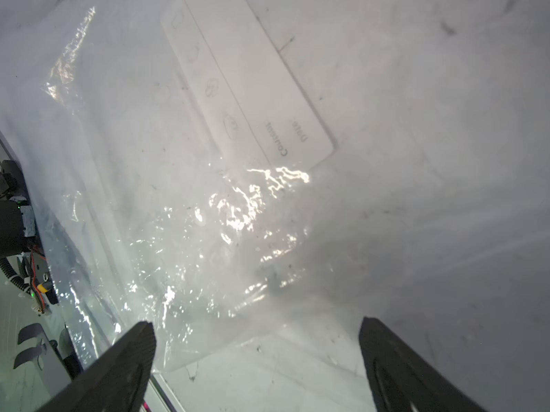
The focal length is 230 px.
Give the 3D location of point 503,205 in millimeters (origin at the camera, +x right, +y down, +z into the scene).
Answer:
(79, 0, 88)

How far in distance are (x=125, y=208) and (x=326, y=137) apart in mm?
162

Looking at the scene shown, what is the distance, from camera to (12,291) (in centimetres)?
31.0

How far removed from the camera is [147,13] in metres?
0.151

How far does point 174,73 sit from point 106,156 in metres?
0.095

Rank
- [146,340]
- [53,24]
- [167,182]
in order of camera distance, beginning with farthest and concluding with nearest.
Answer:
[53,24] → [167,182] → [146,340]

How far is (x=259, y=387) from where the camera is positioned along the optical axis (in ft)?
0.456

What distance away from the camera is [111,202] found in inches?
7.27

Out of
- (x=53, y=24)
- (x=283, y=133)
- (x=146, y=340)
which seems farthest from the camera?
(x=53, y=24)

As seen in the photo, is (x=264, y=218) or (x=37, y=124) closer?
(x=264, y=218)

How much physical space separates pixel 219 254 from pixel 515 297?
0.129 metres

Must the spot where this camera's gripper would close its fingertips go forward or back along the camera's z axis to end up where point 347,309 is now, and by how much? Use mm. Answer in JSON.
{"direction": "forward", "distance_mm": 19}

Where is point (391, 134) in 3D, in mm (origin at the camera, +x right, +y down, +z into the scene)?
(47, -28, 99)

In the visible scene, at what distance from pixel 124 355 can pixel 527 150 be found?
147mm

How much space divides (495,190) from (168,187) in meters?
0.166

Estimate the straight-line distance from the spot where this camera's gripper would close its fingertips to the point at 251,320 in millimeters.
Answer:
45

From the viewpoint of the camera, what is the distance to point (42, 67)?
0.735 feet

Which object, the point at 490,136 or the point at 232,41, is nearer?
the point at 490,136

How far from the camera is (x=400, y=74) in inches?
3.77

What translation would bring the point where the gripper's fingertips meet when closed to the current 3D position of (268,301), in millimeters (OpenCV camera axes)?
(5, 2, 36)

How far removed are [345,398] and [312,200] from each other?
0.092 m

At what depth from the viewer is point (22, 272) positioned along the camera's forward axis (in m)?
0.292

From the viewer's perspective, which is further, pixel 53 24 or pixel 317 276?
pixel 53 24

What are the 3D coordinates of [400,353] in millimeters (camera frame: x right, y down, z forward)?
(38, 43, 76)

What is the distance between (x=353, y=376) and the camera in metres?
0.116

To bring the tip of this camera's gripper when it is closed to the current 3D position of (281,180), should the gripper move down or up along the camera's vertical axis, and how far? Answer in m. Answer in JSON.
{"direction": "up", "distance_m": 0.060}

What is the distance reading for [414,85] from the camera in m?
0.094
